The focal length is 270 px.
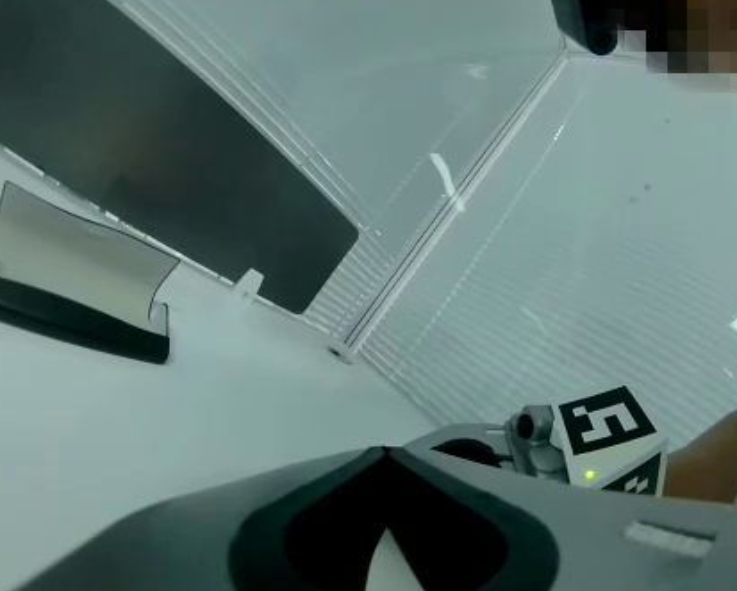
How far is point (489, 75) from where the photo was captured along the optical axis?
69.4 centimetres

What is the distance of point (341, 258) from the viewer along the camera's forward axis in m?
0.622

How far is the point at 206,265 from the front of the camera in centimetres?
44.8

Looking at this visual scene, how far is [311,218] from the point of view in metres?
0.534

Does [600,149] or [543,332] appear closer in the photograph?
[543,332]

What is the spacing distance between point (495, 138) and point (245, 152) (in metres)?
0.824

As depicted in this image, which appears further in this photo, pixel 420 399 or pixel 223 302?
pixel 420 399

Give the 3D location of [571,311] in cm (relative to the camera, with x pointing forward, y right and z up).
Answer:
(50.6, 45.1, -2.9)

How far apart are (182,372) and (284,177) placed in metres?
0.386

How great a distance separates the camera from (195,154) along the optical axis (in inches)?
14.41

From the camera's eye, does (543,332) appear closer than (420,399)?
Yes

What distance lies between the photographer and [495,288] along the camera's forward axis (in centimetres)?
64.4

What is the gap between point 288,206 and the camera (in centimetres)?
49.5

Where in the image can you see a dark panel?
(156, 134)

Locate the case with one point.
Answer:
[57, 295]

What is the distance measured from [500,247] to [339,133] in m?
0.494

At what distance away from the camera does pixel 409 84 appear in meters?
0.574

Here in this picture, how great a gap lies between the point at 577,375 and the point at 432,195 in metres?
0.616

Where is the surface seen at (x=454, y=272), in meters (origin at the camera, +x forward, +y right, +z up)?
(0.736, 0.240, 0.068)
